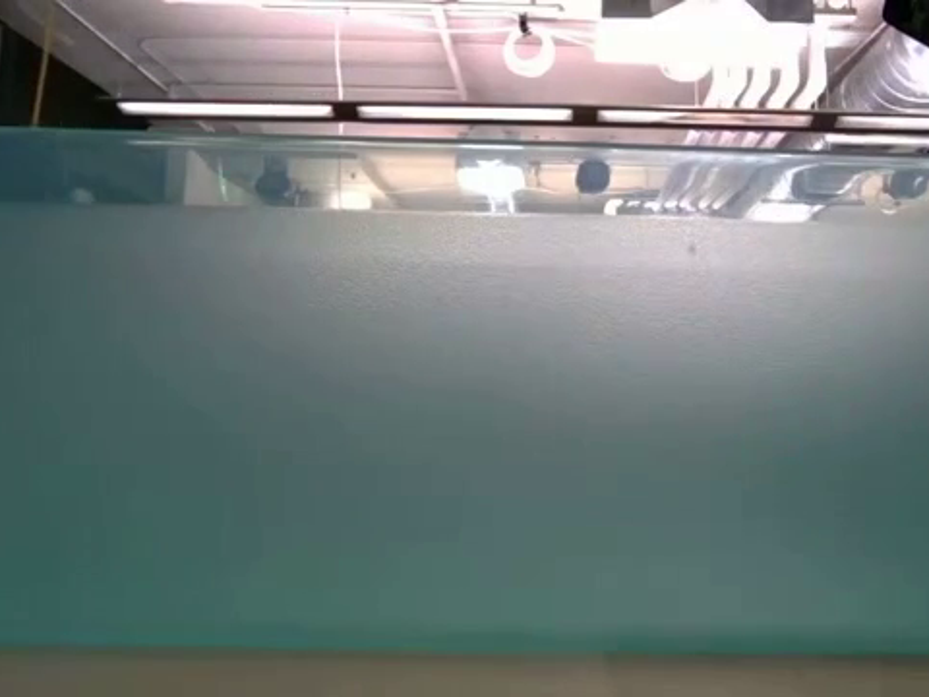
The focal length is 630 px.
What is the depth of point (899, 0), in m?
0.419
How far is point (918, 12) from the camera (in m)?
0.401
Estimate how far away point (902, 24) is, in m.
0.409
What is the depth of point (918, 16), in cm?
40.3
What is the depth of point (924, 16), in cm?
40.2
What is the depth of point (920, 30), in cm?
40.2
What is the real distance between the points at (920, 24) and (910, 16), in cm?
1.0
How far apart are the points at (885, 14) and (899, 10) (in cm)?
0.8
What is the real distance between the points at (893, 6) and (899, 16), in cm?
1.4
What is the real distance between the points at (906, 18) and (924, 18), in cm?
1.0
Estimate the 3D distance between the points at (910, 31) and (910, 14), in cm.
1.1
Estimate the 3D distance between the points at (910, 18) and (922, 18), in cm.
0.7
